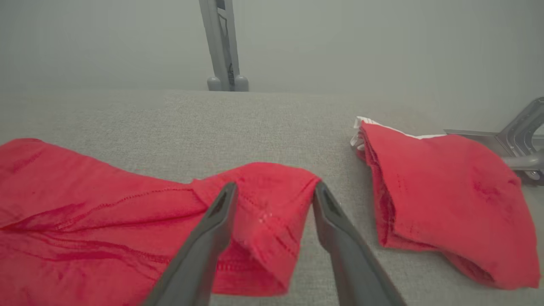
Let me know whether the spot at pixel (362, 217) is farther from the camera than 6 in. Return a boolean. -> true
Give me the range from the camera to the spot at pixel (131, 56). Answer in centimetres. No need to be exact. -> 54 cm
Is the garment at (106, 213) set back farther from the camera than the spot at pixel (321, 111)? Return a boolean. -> false
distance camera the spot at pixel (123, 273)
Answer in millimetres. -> 150 mm
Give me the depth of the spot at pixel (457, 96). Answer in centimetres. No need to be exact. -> 62 cm
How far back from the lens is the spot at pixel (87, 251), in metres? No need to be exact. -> 0.16 m
